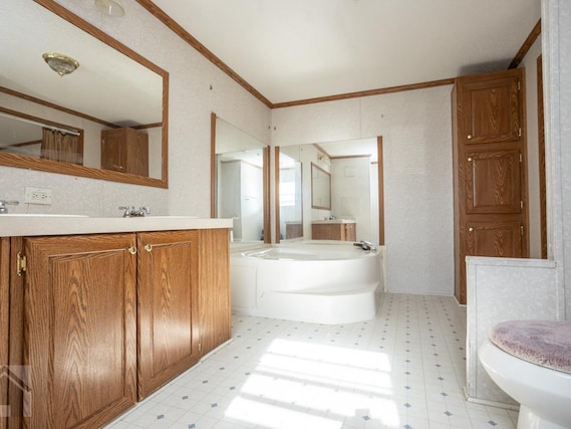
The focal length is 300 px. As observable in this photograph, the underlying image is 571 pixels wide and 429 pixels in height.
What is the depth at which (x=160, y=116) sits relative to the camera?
2248 millimetres

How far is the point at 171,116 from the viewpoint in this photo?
238cm

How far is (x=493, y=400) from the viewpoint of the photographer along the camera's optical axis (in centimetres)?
145

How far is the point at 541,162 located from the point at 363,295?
6.14 ft

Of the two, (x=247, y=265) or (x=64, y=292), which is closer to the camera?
(x=64, y=292)

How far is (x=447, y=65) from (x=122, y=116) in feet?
10.4

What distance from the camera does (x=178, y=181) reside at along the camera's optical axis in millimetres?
2465

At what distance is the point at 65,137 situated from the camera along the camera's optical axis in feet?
5.32

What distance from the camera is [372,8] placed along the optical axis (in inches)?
91.6

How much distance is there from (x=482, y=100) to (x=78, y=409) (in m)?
3.83

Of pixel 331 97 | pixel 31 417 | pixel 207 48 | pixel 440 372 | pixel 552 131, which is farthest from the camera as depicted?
pixel 331 97

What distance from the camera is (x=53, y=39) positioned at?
157cm

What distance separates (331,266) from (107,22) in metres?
2.38

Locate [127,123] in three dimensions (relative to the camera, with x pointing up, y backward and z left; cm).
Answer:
(61, -201, 105)

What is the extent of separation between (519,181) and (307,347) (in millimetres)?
2584

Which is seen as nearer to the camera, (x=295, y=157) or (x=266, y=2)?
(x=266, y=2)

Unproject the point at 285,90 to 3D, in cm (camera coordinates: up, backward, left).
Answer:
(155, -383, 0)

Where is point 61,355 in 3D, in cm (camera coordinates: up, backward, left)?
(-49, -104, 77)

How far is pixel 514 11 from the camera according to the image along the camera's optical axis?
7.85ft

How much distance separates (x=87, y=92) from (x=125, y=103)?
27 centimetres

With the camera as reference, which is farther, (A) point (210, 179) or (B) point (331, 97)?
(B) point (331, 97)

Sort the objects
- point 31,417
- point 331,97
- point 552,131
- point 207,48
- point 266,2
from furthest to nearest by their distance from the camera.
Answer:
point 331,97 > point 207,48 > point 266,2 > point 552,131 > point 31,417

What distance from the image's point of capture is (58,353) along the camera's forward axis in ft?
3.38
